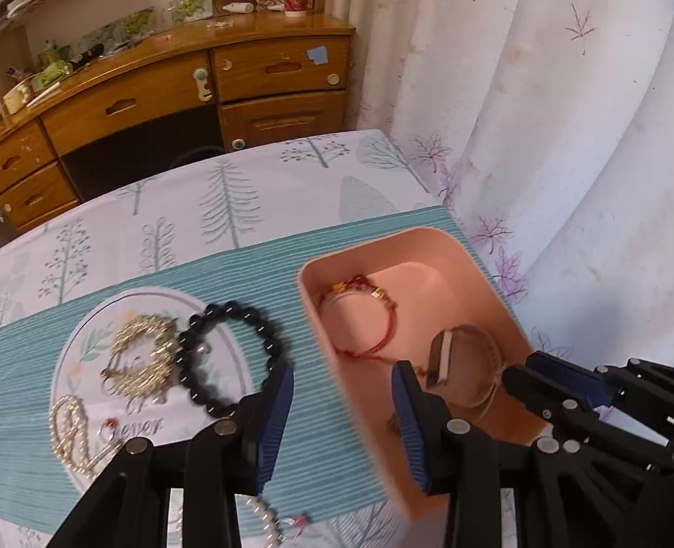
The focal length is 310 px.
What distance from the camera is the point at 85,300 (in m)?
0.228

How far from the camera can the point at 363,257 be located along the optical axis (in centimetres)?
23.5

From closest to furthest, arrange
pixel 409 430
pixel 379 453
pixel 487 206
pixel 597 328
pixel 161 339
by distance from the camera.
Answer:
pixel 409 430, pixel 379 453, pixel 161 339, pixel 597 328, pixel 487 206

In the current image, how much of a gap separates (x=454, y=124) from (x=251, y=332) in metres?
0.492

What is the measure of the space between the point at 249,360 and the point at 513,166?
41.0 centimetres

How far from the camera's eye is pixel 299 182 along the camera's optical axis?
1.063 feet

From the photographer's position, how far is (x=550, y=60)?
22.4 cm

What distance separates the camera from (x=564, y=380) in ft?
0.407

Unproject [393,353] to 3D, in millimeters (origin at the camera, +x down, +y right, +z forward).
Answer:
(59, 43, 224)

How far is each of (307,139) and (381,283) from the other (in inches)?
9.10

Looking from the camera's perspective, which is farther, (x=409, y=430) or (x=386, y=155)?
(x=386, y=155)

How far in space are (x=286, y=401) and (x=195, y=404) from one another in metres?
0.123

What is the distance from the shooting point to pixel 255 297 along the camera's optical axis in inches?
9.65

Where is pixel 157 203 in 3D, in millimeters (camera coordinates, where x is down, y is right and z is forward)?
(-81, -203, 300)

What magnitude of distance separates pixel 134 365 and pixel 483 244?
53.6cm

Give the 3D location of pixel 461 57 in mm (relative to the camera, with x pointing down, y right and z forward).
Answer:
(-340, 190, 364)

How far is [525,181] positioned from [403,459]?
40.3 centimetres

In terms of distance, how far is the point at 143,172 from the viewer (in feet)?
2.387

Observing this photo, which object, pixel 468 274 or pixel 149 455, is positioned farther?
pixel 468 274

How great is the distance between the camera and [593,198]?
0.231 metres

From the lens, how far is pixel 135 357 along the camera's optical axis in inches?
8.08

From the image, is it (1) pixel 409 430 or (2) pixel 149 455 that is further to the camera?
(1) pixel 409 430

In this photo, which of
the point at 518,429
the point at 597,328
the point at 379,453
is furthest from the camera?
the point at 597,328
